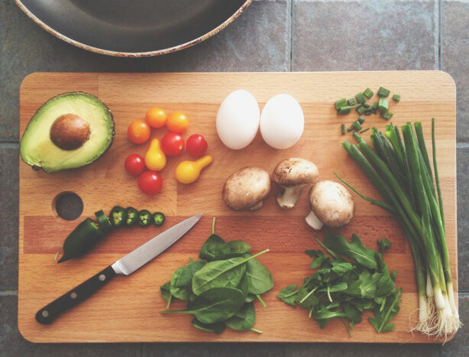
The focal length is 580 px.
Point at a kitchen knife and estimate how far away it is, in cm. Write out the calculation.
Pixel: (115, 270)
Opposite edges: (37, 320), (201, 216)
Size in pixels = sqrt((201 - 37)^2 + (320 - 216)^2) = 194 px
Actual size: about 19.4 cm
Distance from the camera = focal length * actual size / size in pixels = 580 * 19.4 / 194 = 58.0 cm
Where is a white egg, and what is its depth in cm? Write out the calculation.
Pixel: (238, 119)
Opposite edges: (234, 149), (243, 89)
Size in pixels = sqrt((243 - 234)^2 + (149 - 89)^2) = 61 px
Actual size: about 5.8 cm
Distance from the camera = focal length * actual size / size in pixels = 580 * 5.8 / 61 = 55.1 cm
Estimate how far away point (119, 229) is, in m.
0.594
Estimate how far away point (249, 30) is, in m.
0.617
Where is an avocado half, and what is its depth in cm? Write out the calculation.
Pixel: (67, 133)
Opposite edges: (21, 157), (110, 111)
Size in pixels = sqrt((110 - 21)^2 + (157 - 111)^2) = 100 px
Actual size: about 9.4 cm
Distance from the camera = focal length * actual size / size in pixels = 580 * 9.4 / 100 = 54.5 cm
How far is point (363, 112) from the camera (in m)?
0.595
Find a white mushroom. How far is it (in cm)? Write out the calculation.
Pixel: (293, 179)
Opposite edges: (279, 205), (305, 160)
Size in pixels = sqrt((305 - 279)^2 + (205 - 160)^2) = 52 px
Actual size: about 5.0 cm
Distance from the camera = focal length * actual size / size in pixels = 580 * 5.0 / 52 = 55.8 cm
